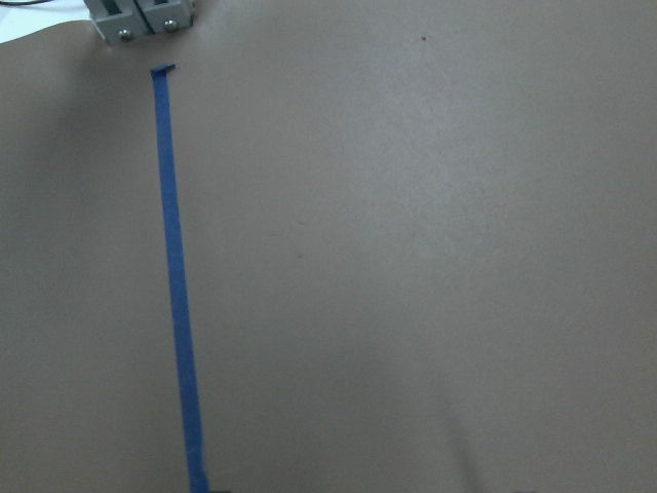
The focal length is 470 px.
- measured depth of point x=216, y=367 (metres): 0.26
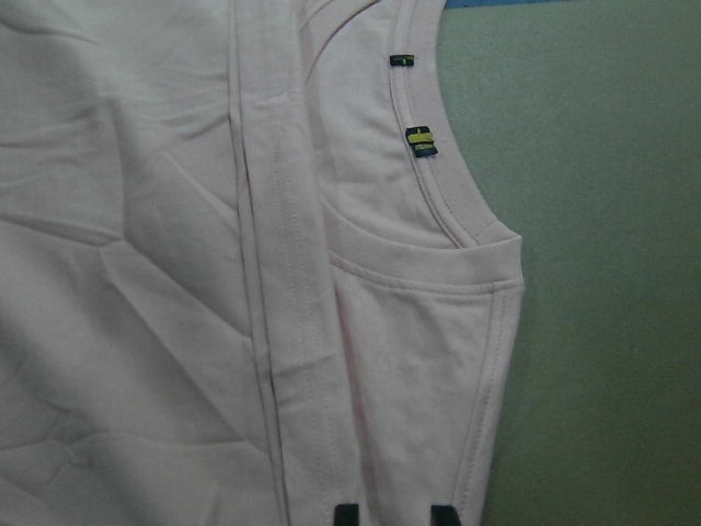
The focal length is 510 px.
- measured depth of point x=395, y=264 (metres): 0.22
